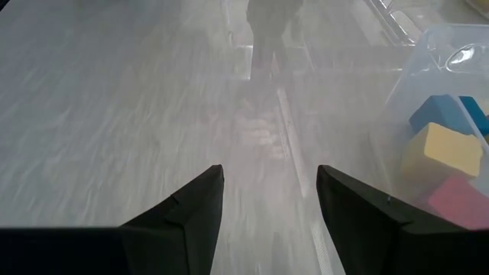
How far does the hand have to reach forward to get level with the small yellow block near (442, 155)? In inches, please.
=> 1.6 inches
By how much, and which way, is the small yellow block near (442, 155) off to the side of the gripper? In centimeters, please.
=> Right: 10.9 centimeters
